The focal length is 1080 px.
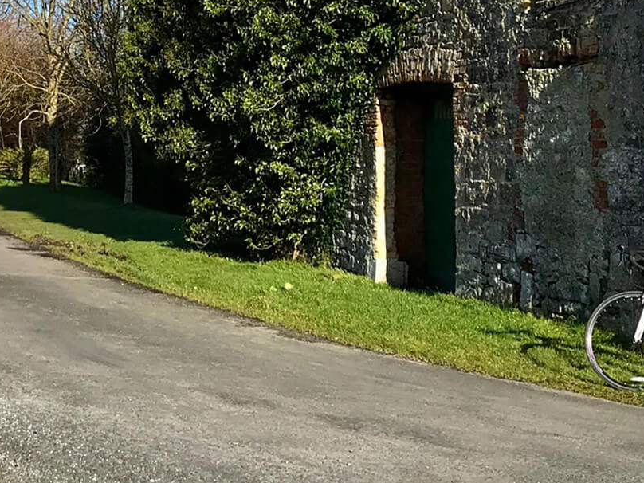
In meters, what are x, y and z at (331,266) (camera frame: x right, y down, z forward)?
(0.09, 0.33, 15.07)

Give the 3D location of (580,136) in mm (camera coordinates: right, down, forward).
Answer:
(2422, -1024, 10904)

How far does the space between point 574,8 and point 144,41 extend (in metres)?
7.92

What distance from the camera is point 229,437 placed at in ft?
21.7

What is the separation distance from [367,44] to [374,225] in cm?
232

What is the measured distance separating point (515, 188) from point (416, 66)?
2245 mm

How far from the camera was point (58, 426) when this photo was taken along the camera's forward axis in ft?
21.8

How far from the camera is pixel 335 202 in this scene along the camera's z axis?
14.8 metres

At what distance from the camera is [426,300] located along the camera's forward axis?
12507mm

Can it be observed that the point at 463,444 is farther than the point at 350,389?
No

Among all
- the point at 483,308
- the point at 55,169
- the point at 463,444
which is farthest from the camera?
the point at 55,169

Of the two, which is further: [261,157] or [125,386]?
[261,157]

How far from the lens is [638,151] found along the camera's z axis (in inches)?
402

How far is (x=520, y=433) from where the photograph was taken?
712 centimetres

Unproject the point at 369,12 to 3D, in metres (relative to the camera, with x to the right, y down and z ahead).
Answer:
(0.57, -2.83, 13.47)

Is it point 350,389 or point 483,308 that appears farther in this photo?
point 483,308

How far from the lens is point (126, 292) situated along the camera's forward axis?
13.0 metres

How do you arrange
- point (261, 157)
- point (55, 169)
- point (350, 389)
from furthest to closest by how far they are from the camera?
point (55, 169) > point (261, 157) > point (350, 389)

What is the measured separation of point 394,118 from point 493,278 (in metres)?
2.75

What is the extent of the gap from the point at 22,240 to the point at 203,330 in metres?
9.16

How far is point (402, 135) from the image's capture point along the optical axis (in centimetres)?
1412

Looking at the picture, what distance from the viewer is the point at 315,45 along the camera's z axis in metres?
14.0

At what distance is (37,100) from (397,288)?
23.1 meters
